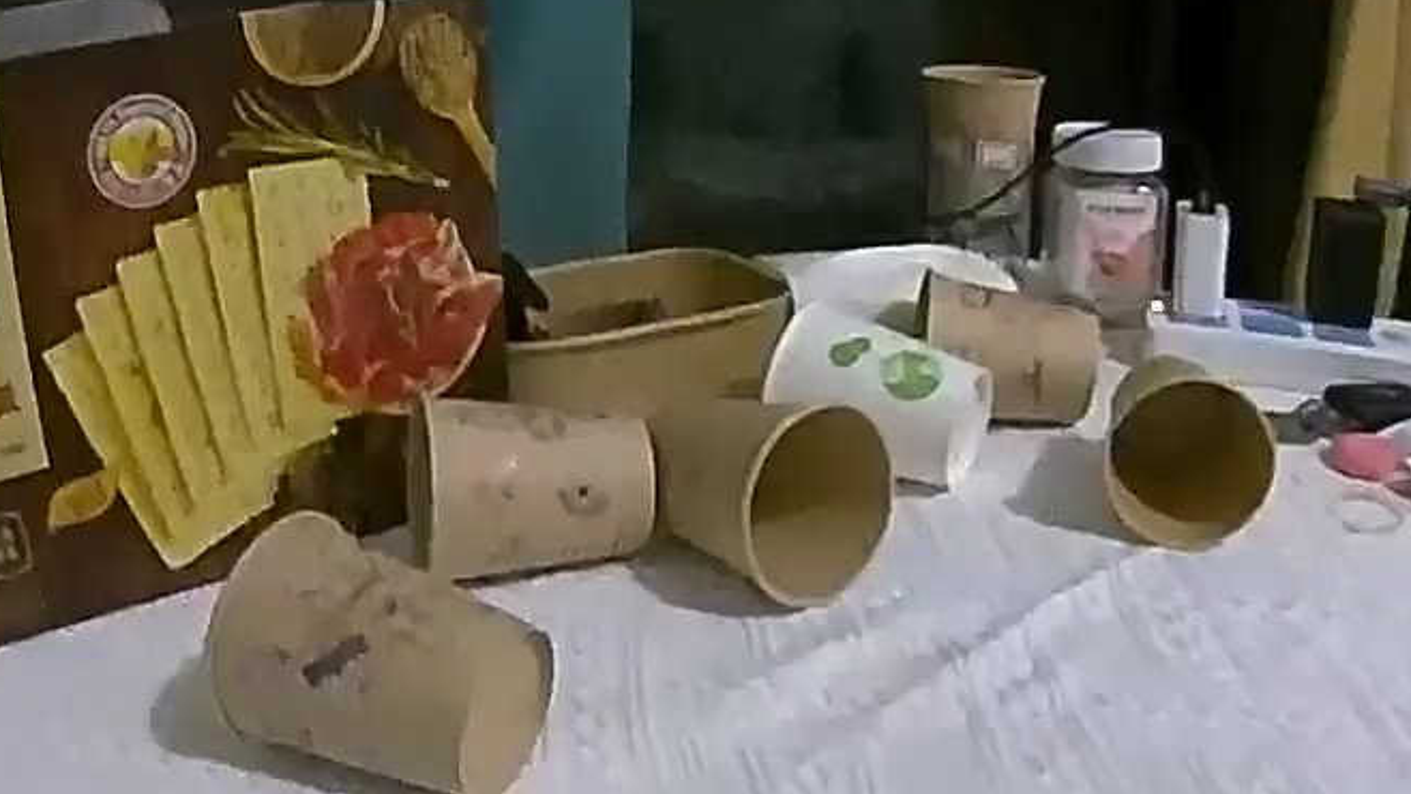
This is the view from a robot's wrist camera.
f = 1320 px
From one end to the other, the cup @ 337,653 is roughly 0.10 metres.
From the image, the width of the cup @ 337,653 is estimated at 0.06 metres.
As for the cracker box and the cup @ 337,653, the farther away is the cracker box.
